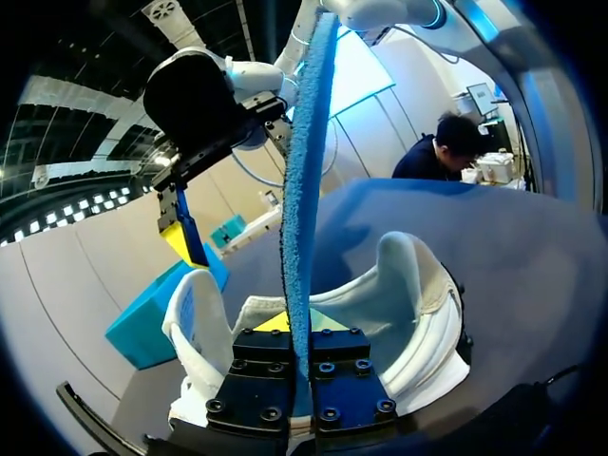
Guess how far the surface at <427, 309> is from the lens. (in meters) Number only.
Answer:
0.072
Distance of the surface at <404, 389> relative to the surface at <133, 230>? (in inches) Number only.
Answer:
108.3
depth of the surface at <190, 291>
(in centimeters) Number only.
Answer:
10.1
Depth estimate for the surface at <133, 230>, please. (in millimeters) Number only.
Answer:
1823
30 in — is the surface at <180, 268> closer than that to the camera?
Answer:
yep
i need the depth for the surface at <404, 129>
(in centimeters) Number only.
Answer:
186.9
